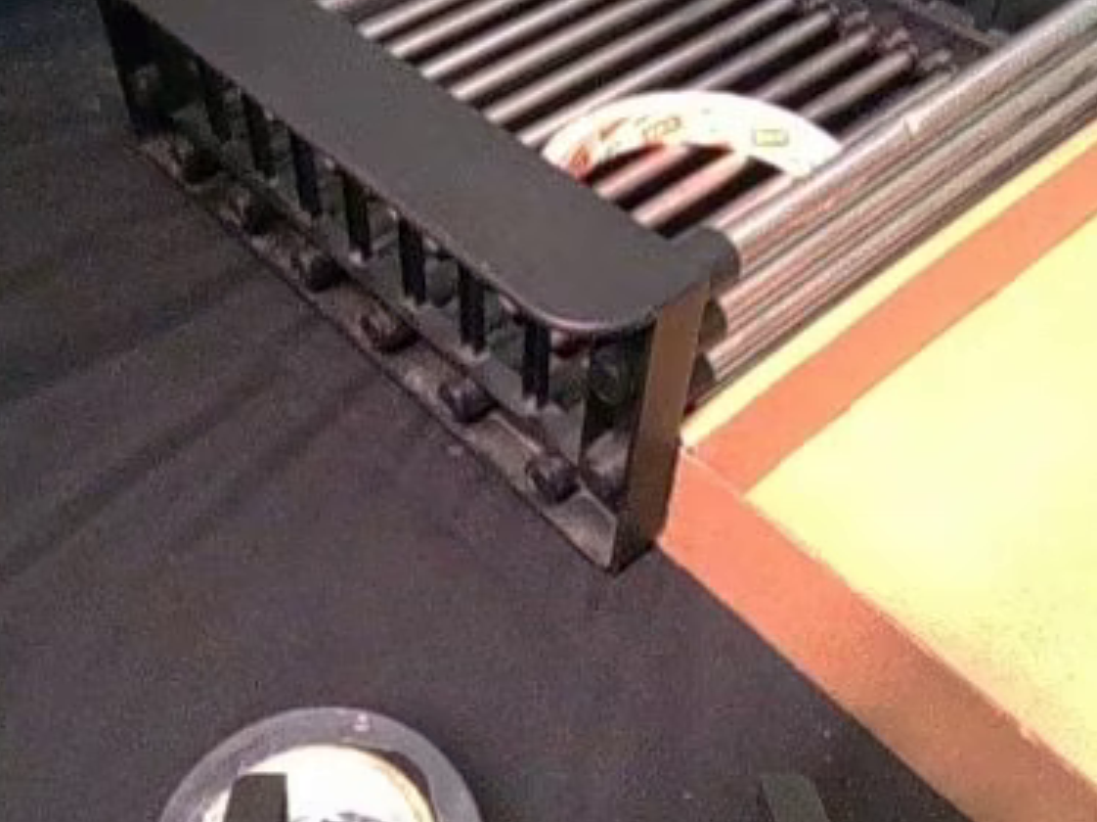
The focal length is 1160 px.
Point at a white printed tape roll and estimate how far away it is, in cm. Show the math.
Position in the image: (758, 130)
Endpoints: (555, 135), (825, 132)
Apparent span = √((825 - 555)² + (135 - 132)²) = 270 px
Actual span ≈ 7.7 cm
Depth = focal length × actual span / apparent span = 1160 × 7.7 / 270 = 33.1 cm
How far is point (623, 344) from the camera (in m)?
0.214
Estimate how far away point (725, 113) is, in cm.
33.4
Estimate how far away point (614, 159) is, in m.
0.343
